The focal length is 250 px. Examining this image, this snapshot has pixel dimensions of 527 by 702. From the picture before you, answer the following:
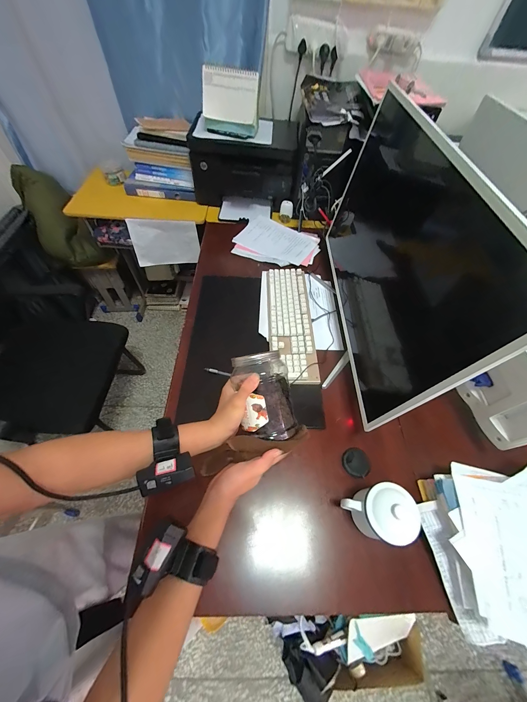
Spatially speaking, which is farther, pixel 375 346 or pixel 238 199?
pixel 238 199

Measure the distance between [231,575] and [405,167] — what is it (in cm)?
150.6

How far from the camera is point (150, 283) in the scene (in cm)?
165.5

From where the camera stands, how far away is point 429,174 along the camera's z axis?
1.108m

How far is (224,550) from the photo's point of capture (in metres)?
0.526

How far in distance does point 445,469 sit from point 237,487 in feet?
1.615

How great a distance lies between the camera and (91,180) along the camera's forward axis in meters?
1.126

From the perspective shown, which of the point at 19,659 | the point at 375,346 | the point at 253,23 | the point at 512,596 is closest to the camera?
the point at 19,659

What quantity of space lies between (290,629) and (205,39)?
2076mm

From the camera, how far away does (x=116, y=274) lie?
1435mm

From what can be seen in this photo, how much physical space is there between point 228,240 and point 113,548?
3.262 ft

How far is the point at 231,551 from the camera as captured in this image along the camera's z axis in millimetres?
523

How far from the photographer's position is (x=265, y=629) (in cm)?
97.2

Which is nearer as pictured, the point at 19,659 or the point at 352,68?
the point at 19,659

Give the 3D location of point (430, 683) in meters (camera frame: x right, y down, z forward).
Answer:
(0.605, 1.205, 0.921)

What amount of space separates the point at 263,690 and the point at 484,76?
250.7 centimetres

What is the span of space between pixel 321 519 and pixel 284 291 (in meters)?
0.634

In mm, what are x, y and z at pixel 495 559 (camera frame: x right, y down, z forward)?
(395, 356, 433)

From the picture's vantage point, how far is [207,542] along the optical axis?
0.316 m

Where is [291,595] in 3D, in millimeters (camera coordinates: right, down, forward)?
(51, 449, 467)

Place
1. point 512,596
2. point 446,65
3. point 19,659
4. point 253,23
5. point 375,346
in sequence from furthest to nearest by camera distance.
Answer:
point 446,65, point 253,23, point 375,346, point 512,596, point 19,659

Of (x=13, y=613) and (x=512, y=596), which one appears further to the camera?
(x=512, y=596)

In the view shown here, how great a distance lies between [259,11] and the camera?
0.907m
